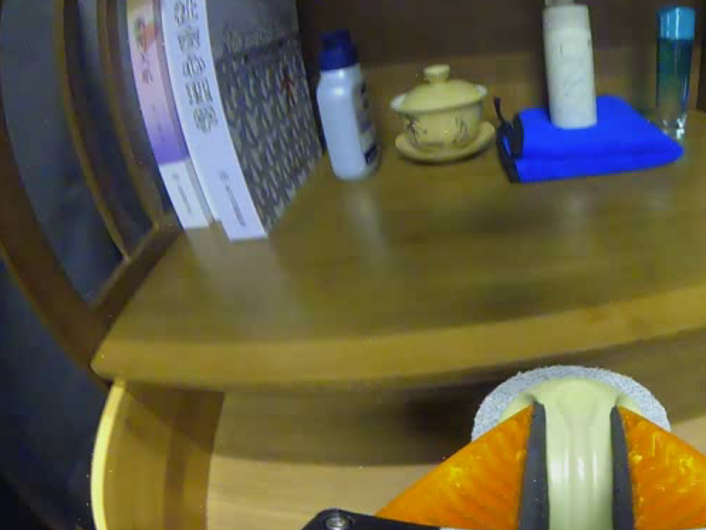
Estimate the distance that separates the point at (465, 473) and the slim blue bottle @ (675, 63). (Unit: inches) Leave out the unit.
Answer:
15.7
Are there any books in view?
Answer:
Yes, there are books standing upright on the left.
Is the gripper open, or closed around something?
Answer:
Closed around a pale green object
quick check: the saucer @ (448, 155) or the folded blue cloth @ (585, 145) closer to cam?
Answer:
folded blue cloth
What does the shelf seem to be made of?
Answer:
Wood
